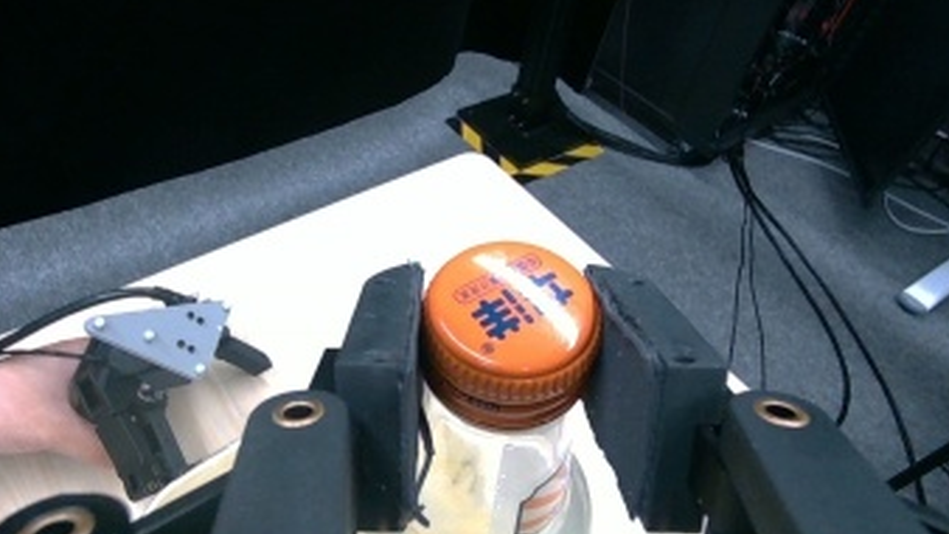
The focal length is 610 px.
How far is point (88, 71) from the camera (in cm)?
107.0
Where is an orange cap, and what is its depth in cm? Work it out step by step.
Pixel: (512, 321)
Endpoints: (511, 243), (511, 428)
Apparent span = 428 - 243 = 185 px
Actual span ≈ 2.9 cm
Distance = focal length · actual span / apparent span = 610 · 2.9 / 185 = 9.6 cm
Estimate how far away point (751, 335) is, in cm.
135.8
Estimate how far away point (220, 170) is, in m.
1.437
